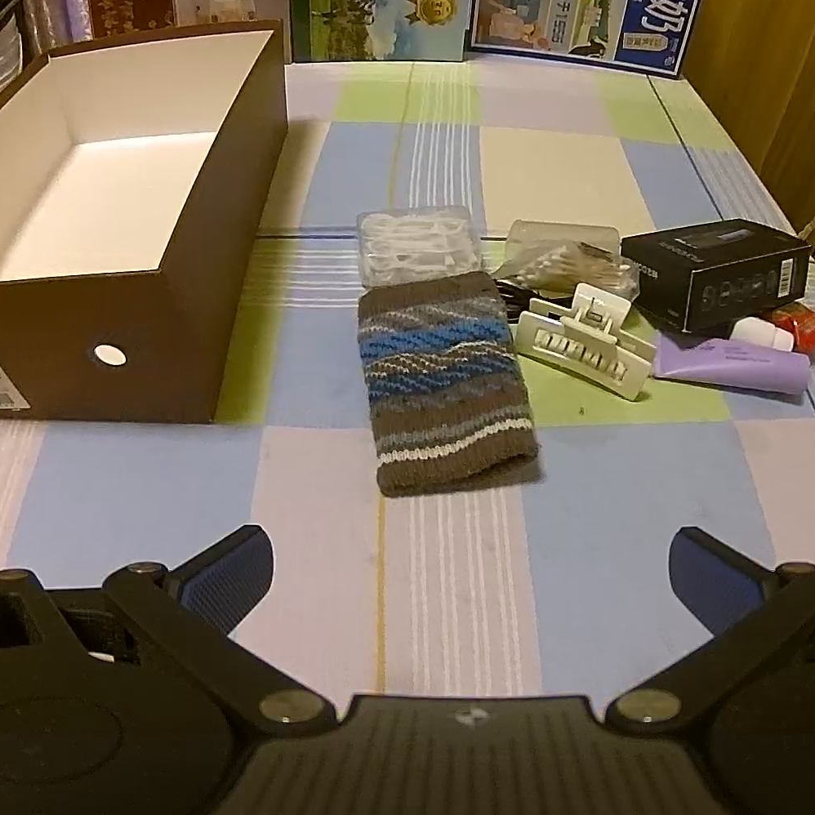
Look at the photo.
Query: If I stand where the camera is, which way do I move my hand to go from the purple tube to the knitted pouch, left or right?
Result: left
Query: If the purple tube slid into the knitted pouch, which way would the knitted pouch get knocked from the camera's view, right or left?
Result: left
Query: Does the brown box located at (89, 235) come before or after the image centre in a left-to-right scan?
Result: before
